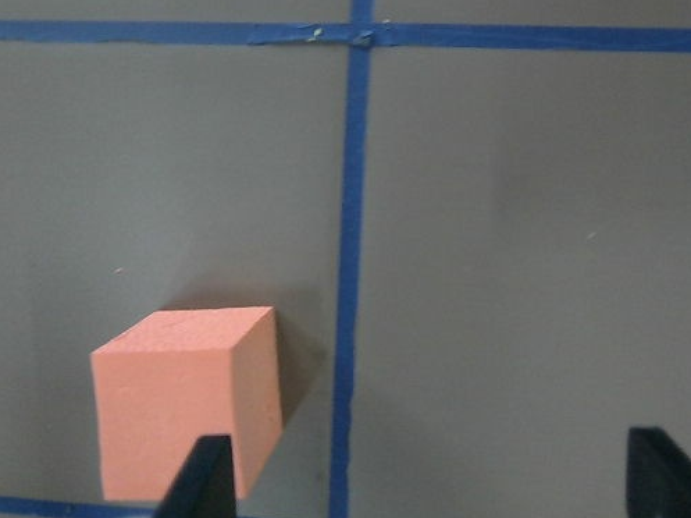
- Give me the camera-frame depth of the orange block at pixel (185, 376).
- 245 mm.
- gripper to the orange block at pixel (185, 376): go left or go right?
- Left.
